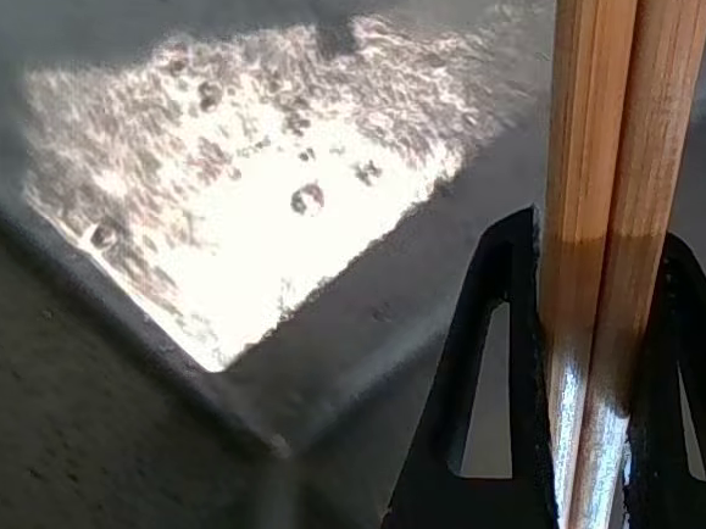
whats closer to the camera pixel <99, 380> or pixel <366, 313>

pixel <99, 380>

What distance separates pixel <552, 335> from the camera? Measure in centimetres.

10.3 cm

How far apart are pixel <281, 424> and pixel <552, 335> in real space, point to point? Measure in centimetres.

26.4 cm

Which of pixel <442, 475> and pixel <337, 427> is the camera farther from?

pixel <337, 427>

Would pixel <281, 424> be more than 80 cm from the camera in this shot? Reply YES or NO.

NO

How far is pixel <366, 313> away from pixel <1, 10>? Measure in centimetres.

17.6 cm

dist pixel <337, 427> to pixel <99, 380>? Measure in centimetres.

9.7 cm

